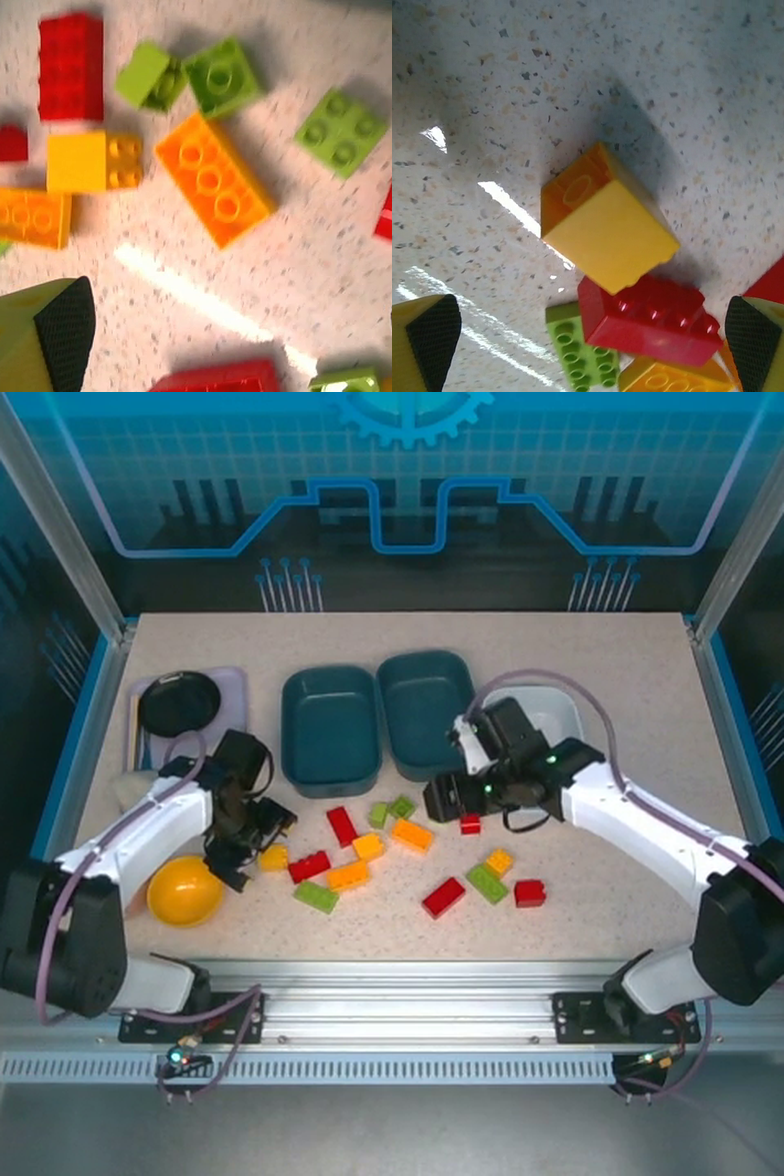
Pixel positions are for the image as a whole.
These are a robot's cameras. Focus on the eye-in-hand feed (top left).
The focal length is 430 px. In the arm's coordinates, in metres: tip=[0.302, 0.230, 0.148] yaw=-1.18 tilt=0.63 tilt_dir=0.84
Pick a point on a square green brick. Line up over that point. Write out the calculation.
Square green brick: pixel (340, 131)
Where the gripper would land: (321, 232)
Error right in the image: about 0.013 m
Error up in the image: about 0.048 m
Image right, in the arm's axes = (cos(yaw), sin(yaw)) = (cos(-1.18), sin(-1.18)) = (0.381, -0.925)
Image up, in the arm's axes = (-sin(yaw), cos(yaw)) = (0.925, 0.381)
Move = error right * image right + error up * image up = 0.013 * (0.381, -0.925) + 0.048 * (0.925, 0.381) = (0.049, 0.006) m
Target = tip + move = (0.302, 0.230) + (0.049, 0.006) = (0.351, 0.236) m
Length of the move = sqrt(0.049^2 + 0.006^2) = 0.049 m
Lined up before the move (within 0.02 m)? 0.049 >= 0.02, so no
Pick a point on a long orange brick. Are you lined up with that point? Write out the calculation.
Long orange brick: pixel (213, 179)
Where the gripper would land: (321, 232)
Error right in the image: about -0.049 m
Error up in the image: about 0.027 m
Image right, in the arm's axes = (cos(yaw), sin(yaw)) = (cos(-1.18), sin(-1.18)) = (0.381, -0.925)
Image up, in the arm's axes = (-sin(yaw), cos(yaw)) = (0.925, 0.381)
Move = error right * image right + error up * image up = -0.049 * (0.381, -0.925) + 0.027 * (0.925, 0.381) = (0.006, 0.056) m
Target = tip + move = (0.302, 0.230) + (0.006, 0.056) = (0.308, 0.286) m
Length of the move = sqrt(0.006^2 + 0.056^2) = 0.056 m
Lined up (within 0.02 m)? 0.056 >= 0.02, so no
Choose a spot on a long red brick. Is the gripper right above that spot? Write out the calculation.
Long red brick: pixel (71, 66)
Where the gripper would land: (321, 232)
Error right in the image: about -0.137 m
Error up in the image: about 0.092 m
Image right, in the arm's axes = (cos(yaw), sin(yaw)) = (cos(-1.18), sin(-1.18)) = (0.381, -0.925)
Image up, in the arm's axes = (-sin(yaw), cos(yaw)) = (0.925, 0.381)
Move = error right * image right + error up * image up = -0.137 * (0.381, -0.925) + 0.092 * (0.925, 0.381) = (0.033, 0.162) m
Target = tip + move = (0.302, 0.230) + (0.033, 0.162) = (0.335, 0.392) m
Length of the move = sqrt(0.033^2 + 0.162^2) = 0.165 m
Lined up (within 0.02 m)? 0.165 >= 0.02, so no
